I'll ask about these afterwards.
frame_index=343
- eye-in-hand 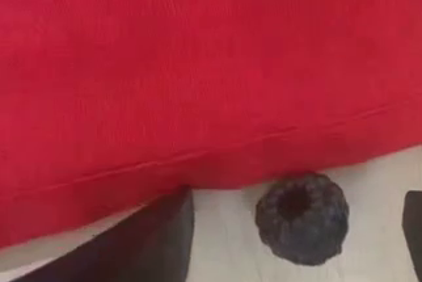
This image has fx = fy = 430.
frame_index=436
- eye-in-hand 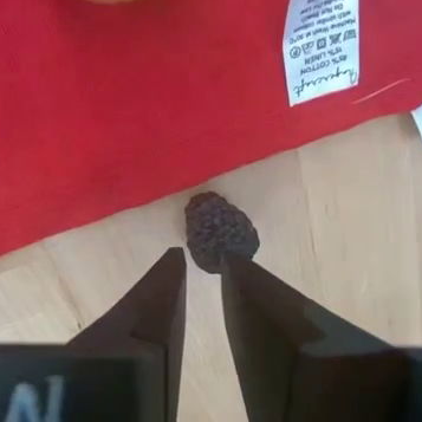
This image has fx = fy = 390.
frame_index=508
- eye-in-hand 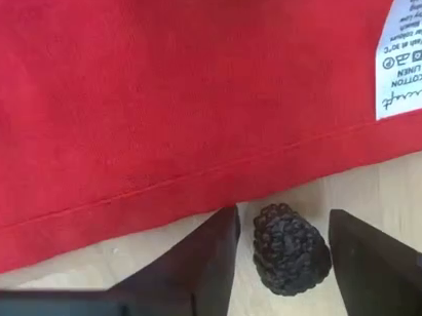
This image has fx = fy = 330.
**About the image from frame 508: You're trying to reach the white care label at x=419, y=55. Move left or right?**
right

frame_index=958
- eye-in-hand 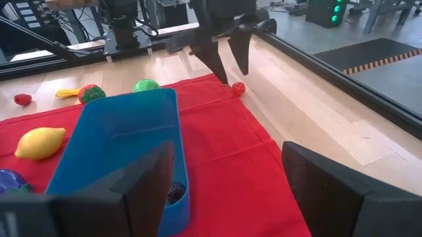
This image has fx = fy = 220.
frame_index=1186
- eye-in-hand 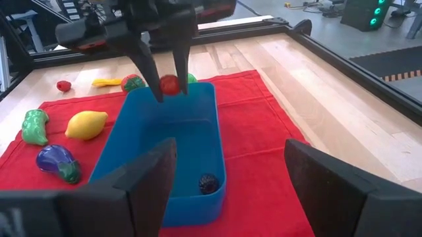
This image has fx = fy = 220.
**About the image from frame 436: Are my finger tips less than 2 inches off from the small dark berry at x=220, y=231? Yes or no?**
yes

